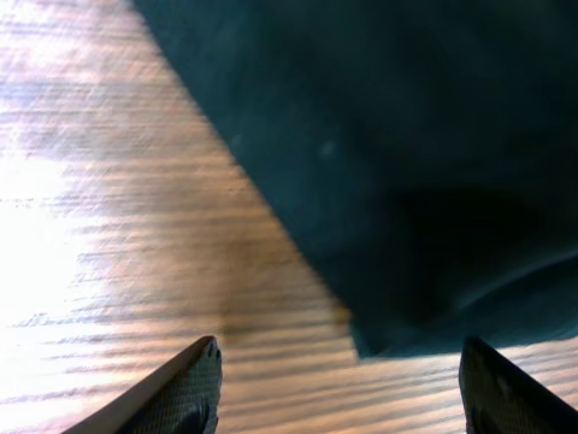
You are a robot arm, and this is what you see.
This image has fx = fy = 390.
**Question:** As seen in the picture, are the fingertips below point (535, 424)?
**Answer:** no

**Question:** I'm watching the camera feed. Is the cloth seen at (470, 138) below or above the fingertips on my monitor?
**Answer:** above

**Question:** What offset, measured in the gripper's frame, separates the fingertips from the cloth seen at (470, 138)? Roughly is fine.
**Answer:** 3 centimeters right, 5 centimeters up, 3 centimeters forward

